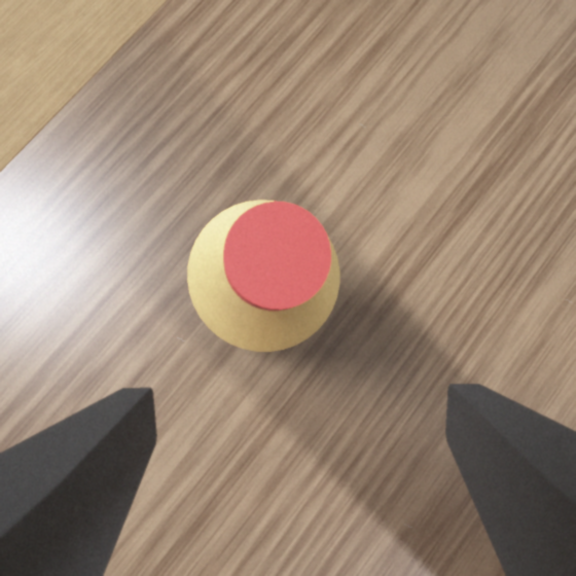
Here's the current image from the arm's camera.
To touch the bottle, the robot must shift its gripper 1 cm to the left, 2 cm up and 4 cm forward.
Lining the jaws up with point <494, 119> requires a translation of 12 cm to the right and 8 cm up.
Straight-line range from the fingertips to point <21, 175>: 25 cm.
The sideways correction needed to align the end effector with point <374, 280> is 5 cm to the right.
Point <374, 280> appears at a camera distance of 31 cm.
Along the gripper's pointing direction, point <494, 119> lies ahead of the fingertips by 24 cm.
